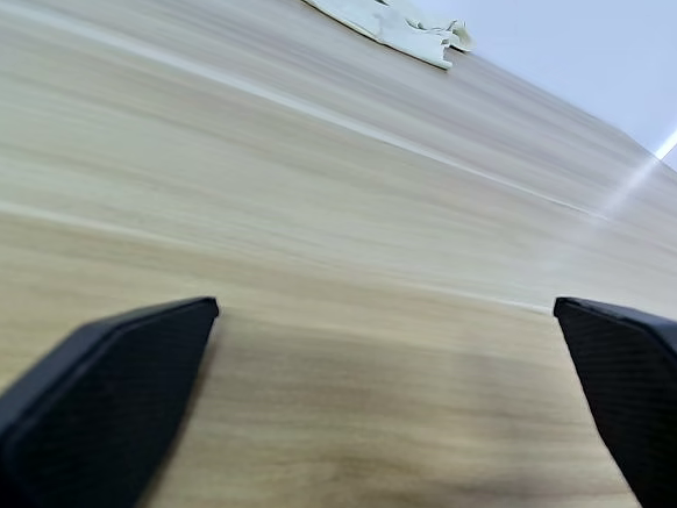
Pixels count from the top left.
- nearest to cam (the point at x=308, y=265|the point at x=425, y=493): the point at x=425, y=493
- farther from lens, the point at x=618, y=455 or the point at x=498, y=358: the point at x=498, y=358
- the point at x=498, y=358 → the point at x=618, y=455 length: 2.6 inches
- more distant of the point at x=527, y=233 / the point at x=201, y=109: the point at x=527, y=233
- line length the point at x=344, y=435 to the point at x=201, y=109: 6.6 inches
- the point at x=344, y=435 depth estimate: 3.7 inches
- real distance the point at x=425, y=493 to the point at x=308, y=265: 3.3 inches
